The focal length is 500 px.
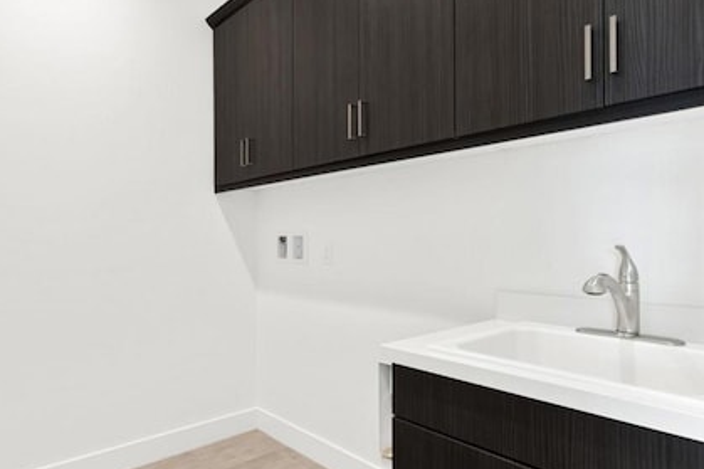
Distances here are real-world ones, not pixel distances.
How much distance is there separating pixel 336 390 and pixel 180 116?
1.62m

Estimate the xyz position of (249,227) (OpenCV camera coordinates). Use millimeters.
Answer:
(-613, -39, 2861)

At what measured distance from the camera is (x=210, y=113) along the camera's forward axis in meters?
2.68

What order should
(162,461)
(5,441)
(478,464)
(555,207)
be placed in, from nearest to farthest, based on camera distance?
(478,464) → (555,207) → (5,441) → (162,461)

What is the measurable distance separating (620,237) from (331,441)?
1.60 meters

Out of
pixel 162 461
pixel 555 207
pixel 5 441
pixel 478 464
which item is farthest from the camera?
pixel 162 461

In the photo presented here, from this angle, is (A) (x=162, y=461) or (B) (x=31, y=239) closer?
(B) (x=31, y=239)

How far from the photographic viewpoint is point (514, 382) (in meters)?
1.07

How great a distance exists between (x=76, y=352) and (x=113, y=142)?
1.01 meters

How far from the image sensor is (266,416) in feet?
9.13

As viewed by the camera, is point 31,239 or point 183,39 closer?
point 31,239

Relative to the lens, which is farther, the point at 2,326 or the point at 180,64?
the point at 180,64

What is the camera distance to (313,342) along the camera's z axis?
2506 millimetres

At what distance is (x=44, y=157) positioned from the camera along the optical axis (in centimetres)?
209

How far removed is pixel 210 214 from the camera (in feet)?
8.78

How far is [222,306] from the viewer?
107 inches

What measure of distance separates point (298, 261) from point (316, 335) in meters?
0.40

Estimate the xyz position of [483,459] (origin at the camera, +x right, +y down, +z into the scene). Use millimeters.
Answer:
(290, 510, 1151)

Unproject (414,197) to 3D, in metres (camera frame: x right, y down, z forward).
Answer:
(0.24, -0.15, 2.07)

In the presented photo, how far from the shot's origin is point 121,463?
2296 millimetres

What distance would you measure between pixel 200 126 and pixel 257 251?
778 millimetres

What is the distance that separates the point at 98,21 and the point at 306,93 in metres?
1.11

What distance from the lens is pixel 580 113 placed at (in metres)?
1.26
